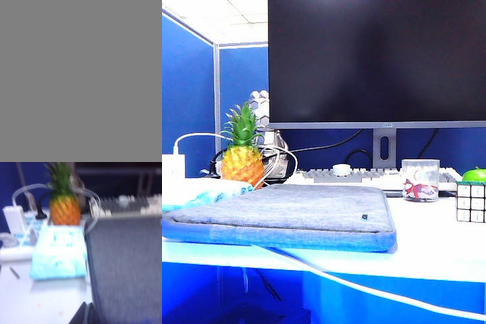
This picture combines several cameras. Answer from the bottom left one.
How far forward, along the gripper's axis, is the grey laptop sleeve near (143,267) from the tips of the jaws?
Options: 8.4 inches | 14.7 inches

8.4 inches

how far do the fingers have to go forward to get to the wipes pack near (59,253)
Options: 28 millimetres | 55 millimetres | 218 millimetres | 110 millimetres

218 millimetres

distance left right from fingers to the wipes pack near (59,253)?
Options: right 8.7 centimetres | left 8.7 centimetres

left 8.7 centimetres

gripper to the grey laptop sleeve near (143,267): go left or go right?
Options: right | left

right

